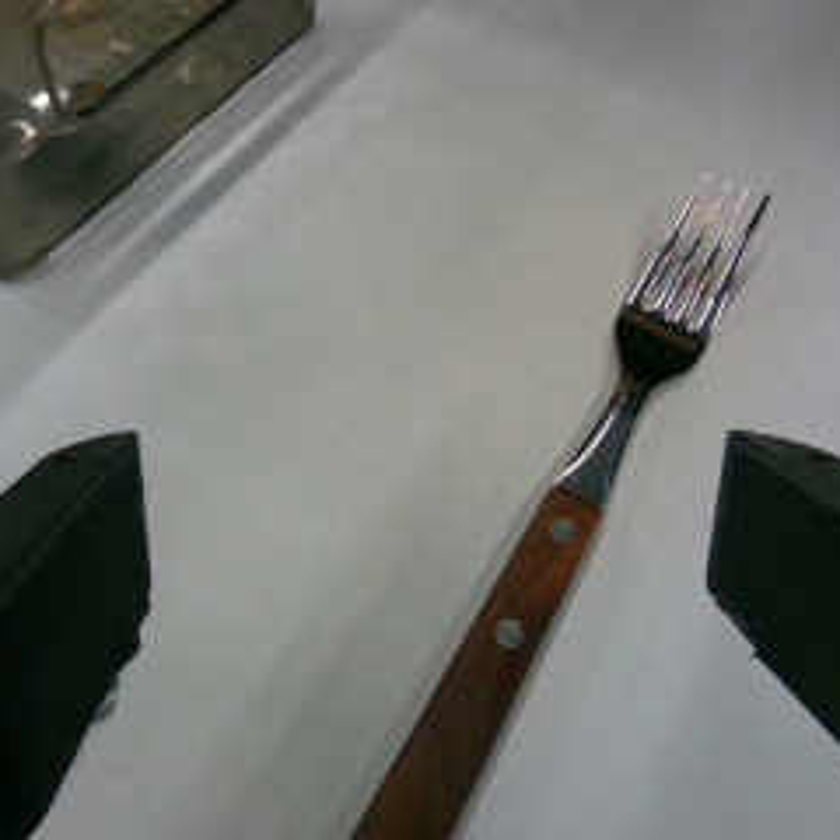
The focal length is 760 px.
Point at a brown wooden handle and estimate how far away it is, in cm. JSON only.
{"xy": [425, 792], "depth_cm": 14.3}
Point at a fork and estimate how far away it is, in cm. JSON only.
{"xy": [677, 299], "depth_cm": 21.3}
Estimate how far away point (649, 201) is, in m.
0.23
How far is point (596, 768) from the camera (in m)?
0.15
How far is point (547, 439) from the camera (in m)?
0.19
